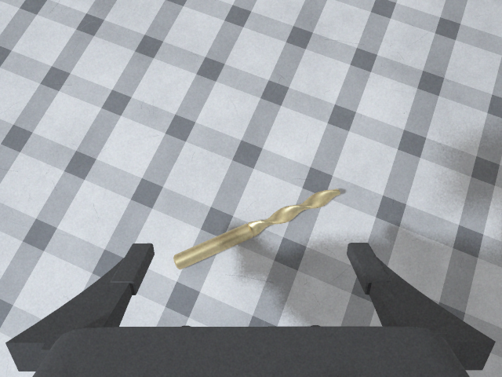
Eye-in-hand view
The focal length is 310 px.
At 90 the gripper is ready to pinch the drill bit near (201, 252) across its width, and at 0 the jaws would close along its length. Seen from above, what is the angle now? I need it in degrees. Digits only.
24
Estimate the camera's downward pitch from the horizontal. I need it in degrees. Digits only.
76
